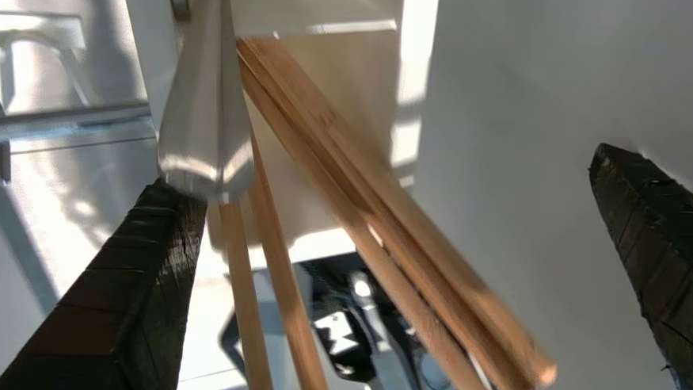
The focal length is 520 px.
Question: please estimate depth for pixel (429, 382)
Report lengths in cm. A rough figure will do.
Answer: 79

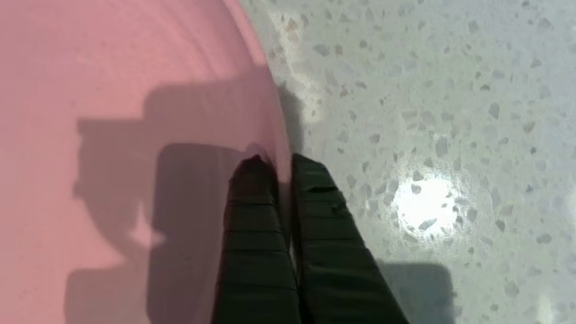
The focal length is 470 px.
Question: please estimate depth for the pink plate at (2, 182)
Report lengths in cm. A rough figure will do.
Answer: 14

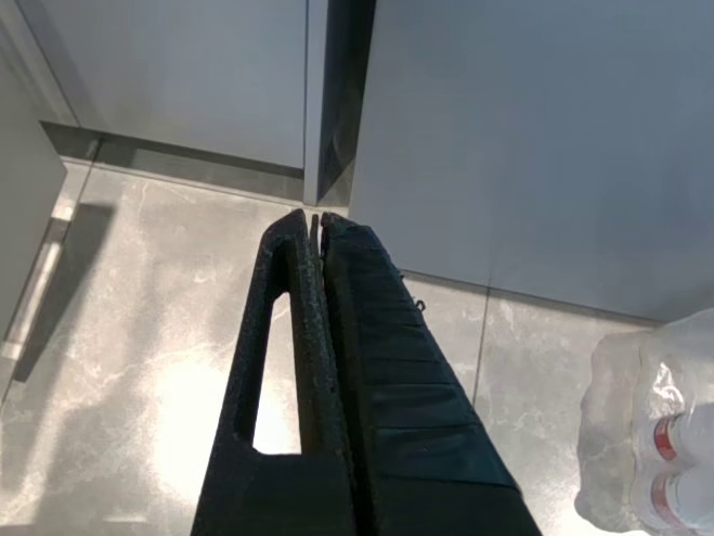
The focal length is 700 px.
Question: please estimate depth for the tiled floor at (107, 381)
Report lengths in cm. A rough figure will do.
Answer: 83

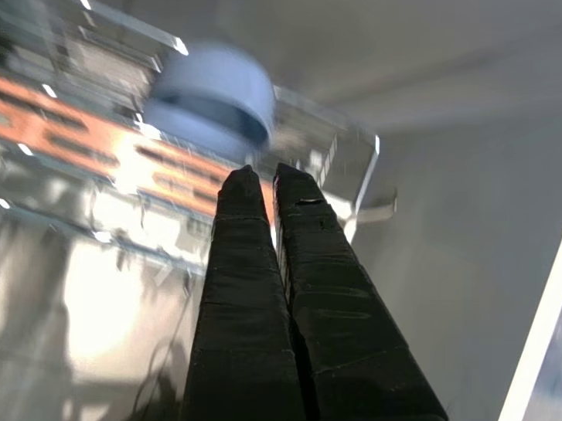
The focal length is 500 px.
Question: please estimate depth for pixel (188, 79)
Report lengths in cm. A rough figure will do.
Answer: 40

